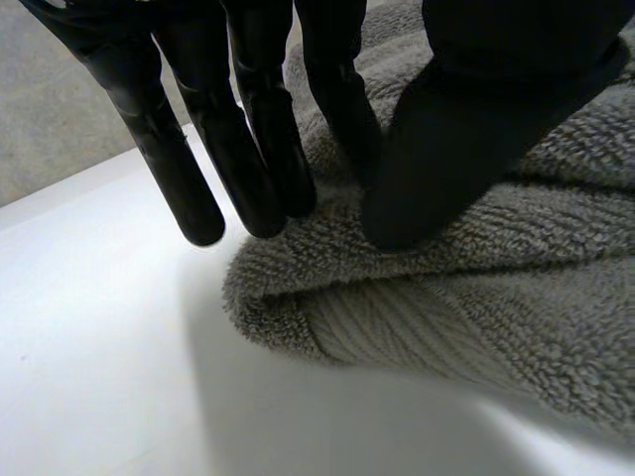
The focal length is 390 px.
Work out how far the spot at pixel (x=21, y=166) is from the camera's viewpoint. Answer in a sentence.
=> The range from the camera to the spot at pixel (x=21, y=166) is 53.8 centimeters.
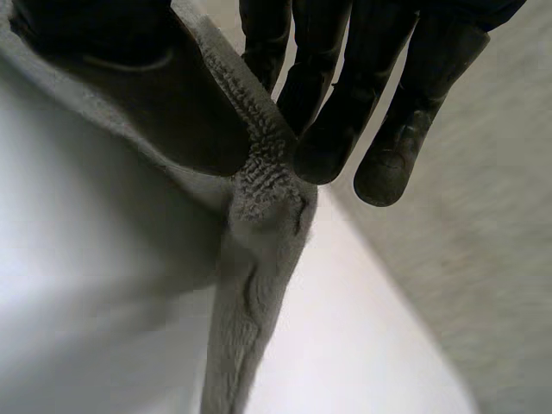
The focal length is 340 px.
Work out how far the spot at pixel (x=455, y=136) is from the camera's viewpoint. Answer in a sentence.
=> The range from the camera to the spot at pixel (x=455, y=136) is 59.6 centimeters.
